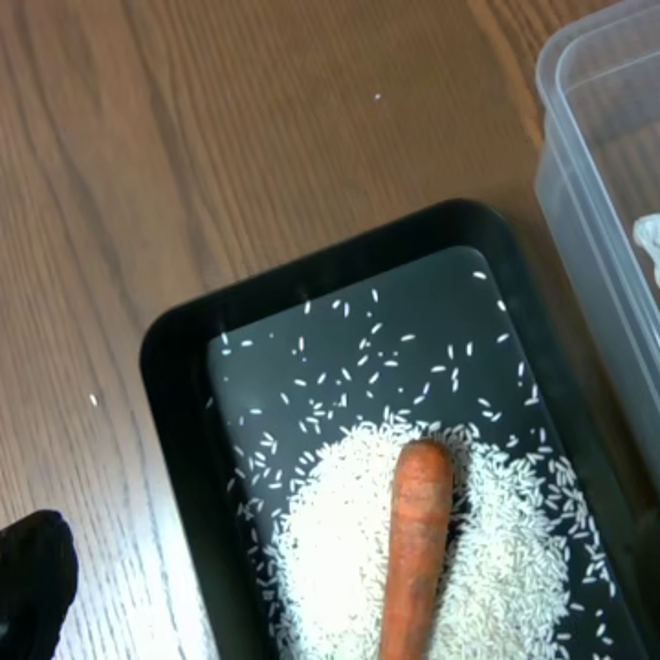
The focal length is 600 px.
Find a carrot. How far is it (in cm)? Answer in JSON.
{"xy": [424, 475], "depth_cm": 26.7}
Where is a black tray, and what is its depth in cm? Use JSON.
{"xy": [217, 378], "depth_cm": 31.9}
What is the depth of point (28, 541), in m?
0.084
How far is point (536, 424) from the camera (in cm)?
29.0
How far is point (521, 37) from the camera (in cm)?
32.4
